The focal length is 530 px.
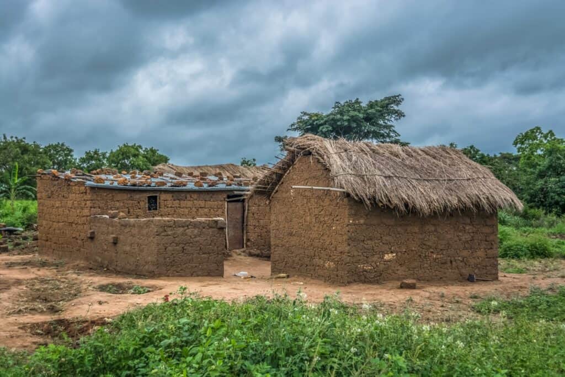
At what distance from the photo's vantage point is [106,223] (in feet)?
39.8

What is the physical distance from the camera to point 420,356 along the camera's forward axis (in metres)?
4.54

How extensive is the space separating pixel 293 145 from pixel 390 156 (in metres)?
2.10

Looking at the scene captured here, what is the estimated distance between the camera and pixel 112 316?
706 cm

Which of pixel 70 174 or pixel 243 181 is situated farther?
pixel 243 181

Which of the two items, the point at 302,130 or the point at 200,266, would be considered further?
the point at 302,130

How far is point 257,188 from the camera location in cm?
1317

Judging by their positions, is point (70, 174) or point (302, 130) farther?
point (302, 130)

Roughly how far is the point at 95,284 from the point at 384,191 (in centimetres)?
574

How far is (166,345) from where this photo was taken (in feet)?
15.2

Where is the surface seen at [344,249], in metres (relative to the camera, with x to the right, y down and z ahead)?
(1.18, 1.16, 10.09)

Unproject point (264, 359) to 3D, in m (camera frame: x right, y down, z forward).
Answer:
(-0.15, 1.40, 4.35)

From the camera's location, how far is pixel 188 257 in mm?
10898

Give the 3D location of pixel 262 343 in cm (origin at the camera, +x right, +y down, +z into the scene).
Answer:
(-16, 129, 441)

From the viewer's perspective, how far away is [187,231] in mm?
10812

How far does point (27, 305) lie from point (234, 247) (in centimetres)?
965

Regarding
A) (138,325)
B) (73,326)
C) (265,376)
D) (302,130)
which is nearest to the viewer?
(265,376)

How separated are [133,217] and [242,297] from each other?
23.7ft

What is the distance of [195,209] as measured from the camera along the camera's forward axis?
1566 centimetres

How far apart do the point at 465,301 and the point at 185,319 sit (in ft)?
18.3

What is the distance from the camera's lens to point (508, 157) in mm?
39281

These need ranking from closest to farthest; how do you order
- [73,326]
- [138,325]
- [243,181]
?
1. [138,325]
2. [73,326]
3. [243,181]

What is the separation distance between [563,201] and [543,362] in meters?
21.1
